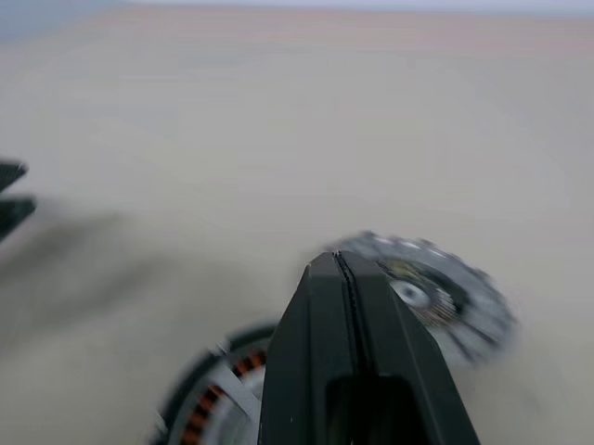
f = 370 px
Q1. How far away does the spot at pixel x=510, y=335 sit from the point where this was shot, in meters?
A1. around 0.143 meters

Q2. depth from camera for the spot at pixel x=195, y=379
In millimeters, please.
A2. around 142 millimeters

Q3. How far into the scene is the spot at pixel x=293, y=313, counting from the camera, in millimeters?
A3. around 71 millimeters

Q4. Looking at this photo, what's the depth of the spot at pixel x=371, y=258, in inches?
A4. around 7.1 inches

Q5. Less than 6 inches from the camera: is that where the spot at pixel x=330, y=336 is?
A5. yep

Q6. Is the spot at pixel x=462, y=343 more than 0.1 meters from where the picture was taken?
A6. yep

